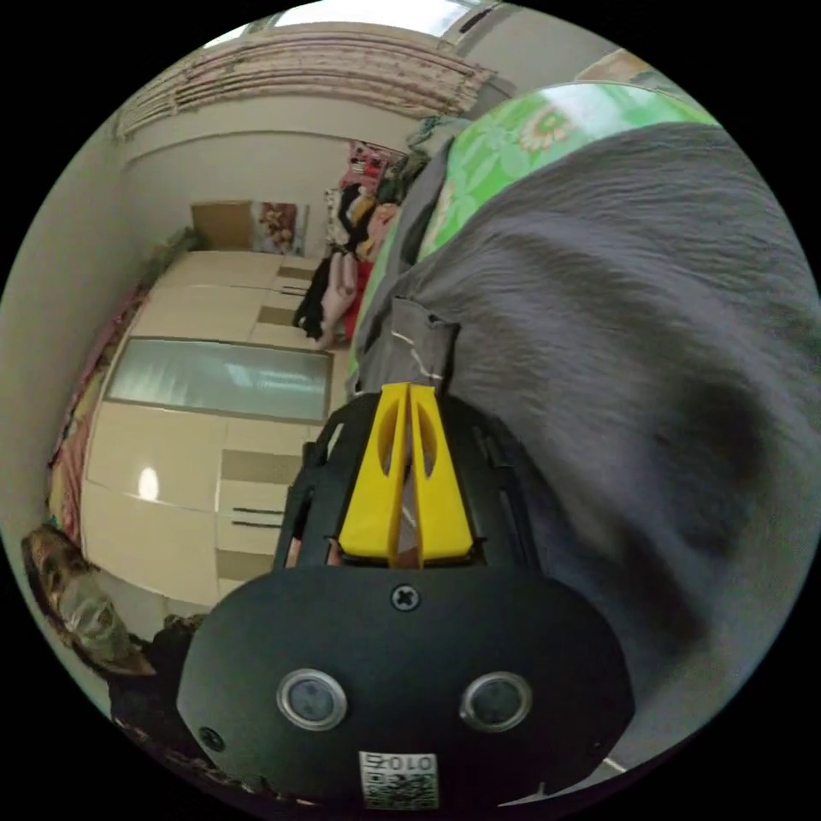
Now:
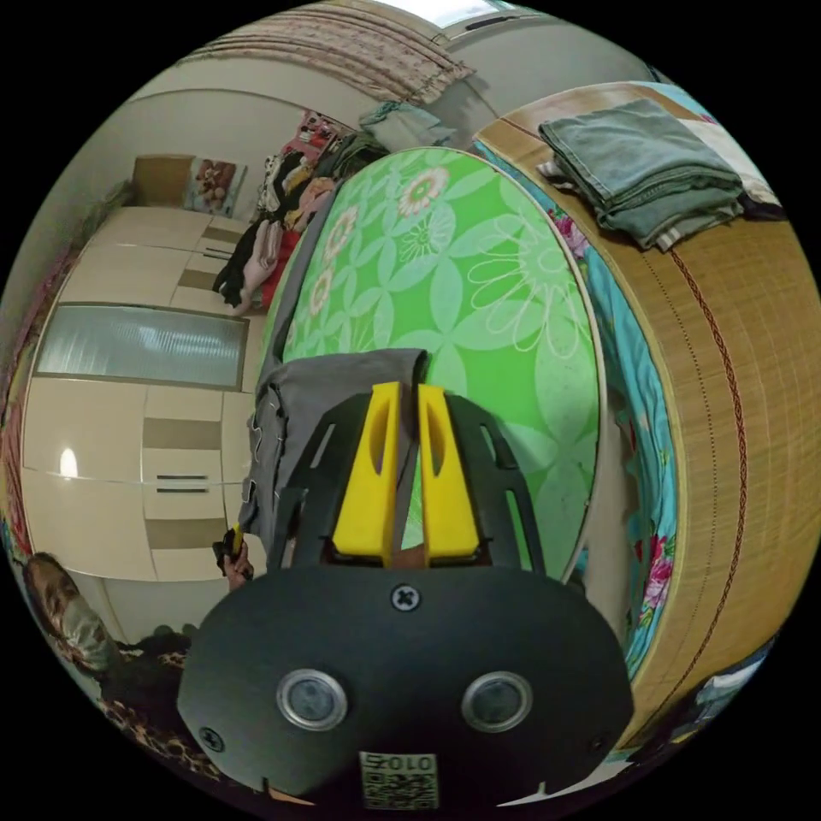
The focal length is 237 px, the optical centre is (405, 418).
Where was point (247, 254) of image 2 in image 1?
[323, 285]
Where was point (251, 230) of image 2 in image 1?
[324, 264]
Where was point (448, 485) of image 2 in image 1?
moved
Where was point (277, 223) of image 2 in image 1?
[350, 255]
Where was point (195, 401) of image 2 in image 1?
[279, 434]
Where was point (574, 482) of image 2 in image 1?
moved
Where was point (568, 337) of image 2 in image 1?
moved
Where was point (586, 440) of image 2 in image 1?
moved
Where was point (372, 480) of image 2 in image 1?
moved
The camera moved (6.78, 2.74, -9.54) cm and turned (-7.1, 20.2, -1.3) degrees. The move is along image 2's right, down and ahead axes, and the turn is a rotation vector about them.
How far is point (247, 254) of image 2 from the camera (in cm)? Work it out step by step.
In image 1: (323, 285)
Lens distortion: too large to triangulate
Depth: about 80.3 cm
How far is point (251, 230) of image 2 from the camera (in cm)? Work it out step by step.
In image 1: (324, 264)
Lens distortion: too large to triangulate
Depth: about 84.6 cm
